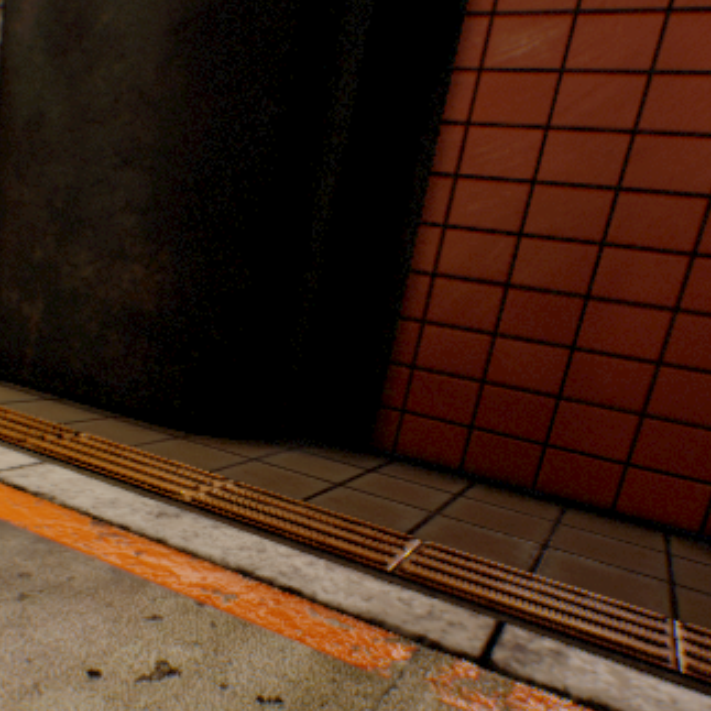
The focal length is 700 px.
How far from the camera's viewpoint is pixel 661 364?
276cm

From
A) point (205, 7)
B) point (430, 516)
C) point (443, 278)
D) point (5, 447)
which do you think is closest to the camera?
point (5, 447)

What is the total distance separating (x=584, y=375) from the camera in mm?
2843

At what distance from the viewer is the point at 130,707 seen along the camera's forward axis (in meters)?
0.95

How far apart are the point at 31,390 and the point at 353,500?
5.45 ft

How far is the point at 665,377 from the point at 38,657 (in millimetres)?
2386

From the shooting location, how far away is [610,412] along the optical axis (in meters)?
2.81

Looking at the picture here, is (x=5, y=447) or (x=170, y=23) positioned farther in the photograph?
(x=170, y=23)

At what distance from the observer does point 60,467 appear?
2.00m

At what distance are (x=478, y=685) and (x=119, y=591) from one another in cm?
72

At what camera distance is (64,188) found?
117 inches

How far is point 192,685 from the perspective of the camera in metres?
1.05

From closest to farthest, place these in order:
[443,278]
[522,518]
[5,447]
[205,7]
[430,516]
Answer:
[5,447] < [430,516] < [522,518] < [205,7] < [443,278]

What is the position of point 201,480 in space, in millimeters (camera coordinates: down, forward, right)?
(394, 2103, -480)

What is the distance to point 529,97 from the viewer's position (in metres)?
2.93

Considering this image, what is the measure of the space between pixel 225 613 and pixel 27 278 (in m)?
2.28

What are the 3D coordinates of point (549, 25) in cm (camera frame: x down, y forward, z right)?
(-114, 291, 65)

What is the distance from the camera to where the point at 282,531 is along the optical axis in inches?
71.8

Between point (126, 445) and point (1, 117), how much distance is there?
172 cm

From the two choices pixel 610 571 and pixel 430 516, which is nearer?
pixel 610 571

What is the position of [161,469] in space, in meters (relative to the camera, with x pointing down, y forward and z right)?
(0.37, 2.15, -0.62)

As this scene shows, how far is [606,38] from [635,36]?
0.09 metres

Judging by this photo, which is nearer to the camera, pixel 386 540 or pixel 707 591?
pixel 386 540
